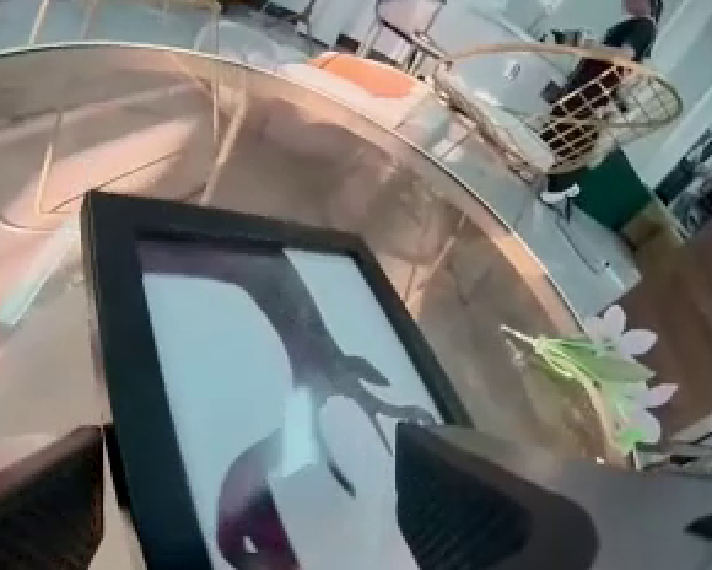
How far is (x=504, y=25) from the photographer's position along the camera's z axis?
7.408ft

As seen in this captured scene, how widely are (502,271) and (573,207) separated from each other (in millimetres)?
3207

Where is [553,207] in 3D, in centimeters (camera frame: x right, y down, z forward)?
(146.2, -52.9, 266.7)

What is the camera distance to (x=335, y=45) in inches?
96.23

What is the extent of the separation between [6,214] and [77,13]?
1316 millimetres

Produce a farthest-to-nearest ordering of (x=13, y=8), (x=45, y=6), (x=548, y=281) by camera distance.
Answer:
(x=13, y=8)
(x=45, y=6)
(x=548, y=281)

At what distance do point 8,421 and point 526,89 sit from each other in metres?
3.167

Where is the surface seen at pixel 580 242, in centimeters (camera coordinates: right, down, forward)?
(155.9, -26.2, 250.5)

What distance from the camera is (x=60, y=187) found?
59.9cm

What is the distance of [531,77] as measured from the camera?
8.035 ft

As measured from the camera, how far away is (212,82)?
326mm

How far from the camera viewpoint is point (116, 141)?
2.513 ft

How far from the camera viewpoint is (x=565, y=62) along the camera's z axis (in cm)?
241.4

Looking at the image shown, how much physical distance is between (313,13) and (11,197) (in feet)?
7.880

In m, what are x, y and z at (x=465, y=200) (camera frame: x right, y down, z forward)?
(0.124, -0.092, 0.418)

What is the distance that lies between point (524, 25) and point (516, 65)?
516 mm

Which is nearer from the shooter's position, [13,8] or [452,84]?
[452,84]

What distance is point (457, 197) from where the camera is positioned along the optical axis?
42.1cm

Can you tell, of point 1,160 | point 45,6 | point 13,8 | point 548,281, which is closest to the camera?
point 548,281

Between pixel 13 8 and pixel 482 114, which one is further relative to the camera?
pixel 13 8

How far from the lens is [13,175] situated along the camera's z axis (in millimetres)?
543

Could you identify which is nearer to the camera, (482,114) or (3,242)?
(3,242)

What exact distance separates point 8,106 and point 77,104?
0.194 metres
